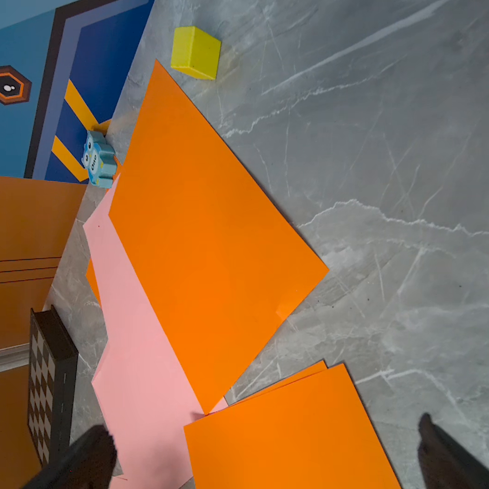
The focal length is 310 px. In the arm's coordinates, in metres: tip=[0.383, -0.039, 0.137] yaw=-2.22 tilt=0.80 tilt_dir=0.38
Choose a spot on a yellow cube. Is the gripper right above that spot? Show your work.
Yellow cube: pixel (197, 46)
Where the gripper would land: (405, 340)
Offset right in the image ≈ -0.165 m
Offset up in the image ≈ 0.205 m
Image right, in the arm's axes = (cos(yaw), sin(yaw)) = (cos(-2.22), sin(-2.22)) = (-0.605, -0.797)
Image up, in the arm's axes = (-sin(yaw), cos(yaw)) = (0.797, -0.605)
Move = offset right · image right + offset up · image up = -0.165 · (-0.605, -0.797) + 0.205 · (0.797, -0.605) = (0.263, 0.007) m
Target = tip + move = (0.383, -0.039) + (0.263, 0.007) = (0.646, -0.032) m
Distance to move = √(0.263² + 0.007²) = 0.263 m
Lined up (within 0.02 m)? 0.263 ≥ 0.02, so no
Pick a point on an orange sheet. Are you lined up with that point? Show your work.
Orange sheet: pixel (228, 269)
Where the gripper would land: (405, 340)
Offset right in the image ≈ -0.157 m
Offset up in the image ≈ 0.030 m
Image right, in the arm's axes = (cos(yaw), sin(yaw)) = (cos(-2.22), sin(-2.22)) = (-0.605, -0.797)
Image up, in the arm's axes = (-sin(yaw), cos(yaw)) = (0.797, -0.605)
Move = offset right · image right + offset up · image up = -0.157 · (-0.605, -0.797) + 0.030 · (0.797, -0.605) = (0.119, 0.107) m
Target = tip + move = (0.383, -0.039) + (0.119, 0.107) = (0.502, 0.068) m
Distance to move = √(0.119² + 0.107²) = 0.160 m
Lined up (within 0.02 m)? 0.160 ≥ 0.02, so no
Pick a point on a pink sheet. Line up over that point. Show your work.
Pink sheet: pixel (141, 387)
Where the gripper would land: (405, 340)
Offset right in the image ≈ -0.335 m
Offset up in the image ≈ -0.133 m
Image right, in the arm's axes = (cos(yaw), sin(yaw)) = (cos(-2.22), sin(-2.22)) = (-0.605, -0.797)
Image up, in the arm's axes = (-sin(yaw), cos(yaw)) = (0.797, -0.605)
Move = offset right · image right + offset up · image up = -0.335 · (-0.605, -0.797) + (-0.133) · (0.797, -0.605) = (0.097, 0.347) m
Target = tip + move = (0.383, -0.039) + (0.097, 0.347) = (0.480, 0.308) m
Distance to move = √(0.097² + 0.347²) = 0.360 m
Lined up to begin with (within 0.02 m)? 0.360 ≥ 0.02, so no
